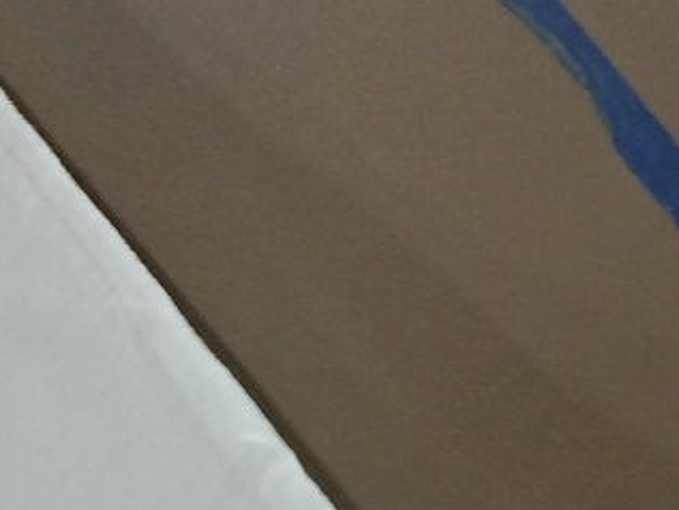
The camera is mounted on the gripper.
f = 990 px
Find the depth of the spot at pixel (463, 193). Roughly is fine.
20 cm, roughly.
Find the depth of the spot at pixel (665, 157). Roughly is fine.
19 cm, roughly.
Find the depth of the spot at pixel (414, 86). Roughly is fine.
20 cm, roughly.
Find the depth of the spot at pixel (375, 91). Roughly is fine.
21 cm, roughly.
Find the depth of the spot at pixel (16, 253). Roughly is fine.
22 cm, roughly.
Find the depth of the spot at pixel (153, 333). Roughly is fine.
21 cm, roughly.
